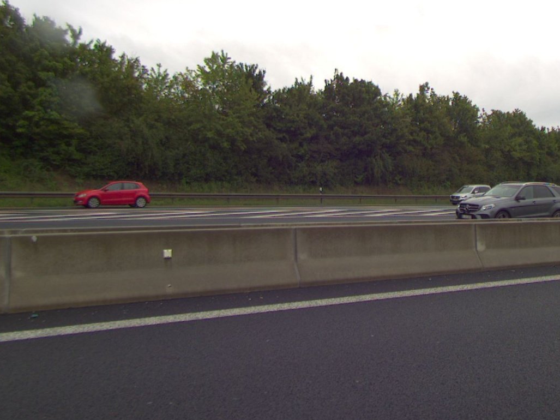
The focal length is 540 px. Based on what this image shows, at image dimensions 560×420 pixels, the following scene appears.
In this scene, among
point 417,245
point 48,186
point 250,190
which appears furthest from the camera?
point 250,190

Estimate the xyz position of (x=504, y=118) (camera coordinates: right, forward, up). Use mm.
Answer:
(28958, 66094, 11256)

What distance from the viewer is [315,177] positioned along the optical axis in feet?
152

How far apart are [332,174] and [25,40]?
83.0 feet

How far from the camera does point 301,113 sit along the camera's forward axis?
155 feet

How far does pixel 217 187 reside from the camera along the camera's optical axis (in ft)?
136

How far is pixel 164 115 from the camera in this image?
4183 centimetres

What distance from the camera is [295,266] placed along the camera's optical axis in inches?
303

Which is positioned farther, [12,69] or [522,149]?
[522,149]

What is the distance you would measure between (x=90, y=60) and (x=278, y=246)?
3972 cm

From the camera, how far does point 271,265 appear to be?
7490mm

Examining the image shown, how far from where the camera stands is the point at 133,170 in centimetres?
3960

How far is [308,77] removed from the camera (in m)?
52.4

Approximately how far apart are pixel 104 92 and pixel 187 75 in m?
7.42

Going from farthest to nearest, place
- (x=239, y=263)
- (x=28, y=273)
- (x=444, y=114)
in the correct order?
1. (x=444, y=114)
2. (x=239, y=263)
3. (x=28, y=273)

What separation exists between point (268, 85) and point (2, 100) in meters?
20.8

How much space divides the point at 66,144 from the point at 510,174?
50.1m

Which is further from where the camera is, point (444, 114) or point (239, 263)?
point (444, 114)

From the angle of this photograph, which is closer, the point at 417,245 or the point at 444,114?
the point at 417,245

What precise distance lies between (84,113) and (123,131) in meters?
3.22

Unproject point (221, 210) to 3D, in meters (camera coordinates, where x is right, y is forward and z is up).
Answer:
(-2.61, 25.24, 0.01)

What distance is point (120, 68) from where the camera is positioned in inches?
1689

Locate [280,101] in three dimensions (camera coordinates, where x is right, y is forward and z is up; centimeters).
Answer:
(13, 4692, 910)
